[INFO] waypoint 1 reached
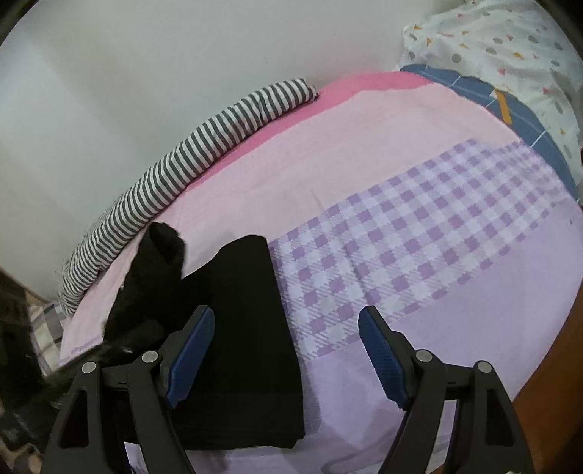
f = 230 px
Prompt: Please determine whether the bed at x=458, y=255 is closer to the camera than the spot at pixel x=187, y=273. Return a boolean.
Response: True

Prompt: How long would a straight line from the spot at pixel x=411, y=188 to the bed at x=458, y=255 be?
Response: 8.7 centimeters

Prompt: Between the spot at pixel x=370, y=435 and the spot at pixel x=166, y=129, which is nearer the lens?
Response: The spot at pixel x=370, y=435

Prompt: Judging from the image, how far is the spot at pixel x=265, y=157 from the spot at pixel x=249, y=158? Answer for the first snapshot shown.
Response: 4.3 centimeters

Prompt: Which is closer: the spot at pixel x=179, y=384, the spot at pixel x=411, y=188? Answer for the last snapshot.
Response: The spot at pixel x=179, y=384

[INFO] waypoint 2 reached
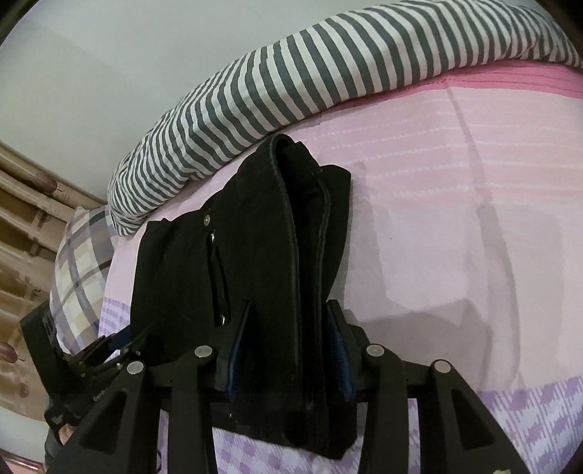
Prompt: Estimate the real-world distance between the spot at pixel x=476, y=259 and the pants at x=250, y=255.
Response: 13.3 centimeters

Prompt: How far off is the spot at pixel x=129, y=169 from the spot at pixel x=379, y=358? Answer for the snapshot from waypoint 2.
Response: 42.0 centimeters

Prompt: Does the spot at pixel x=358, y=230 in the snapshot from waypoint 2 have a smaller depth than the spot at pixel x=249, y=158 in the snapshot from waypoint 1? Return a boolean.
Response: True

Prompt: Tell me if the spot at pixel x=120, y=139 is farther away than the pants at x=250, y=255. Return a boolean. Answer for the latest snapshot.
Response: True

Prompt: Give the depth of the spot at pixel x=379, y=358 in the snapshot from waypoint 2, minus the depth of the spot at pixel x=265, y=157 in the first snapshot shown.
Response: -30.6 centimeters

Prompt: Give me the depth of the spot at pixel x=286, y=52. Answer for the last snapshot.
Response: 18.2 centimeters

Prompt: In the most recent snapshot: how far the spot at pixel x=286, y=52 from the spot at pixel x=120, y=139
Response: 52.0 centimeters

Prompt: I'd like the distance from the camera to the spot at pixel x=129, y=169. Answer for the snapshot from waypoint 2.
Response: 31.2 centimeters

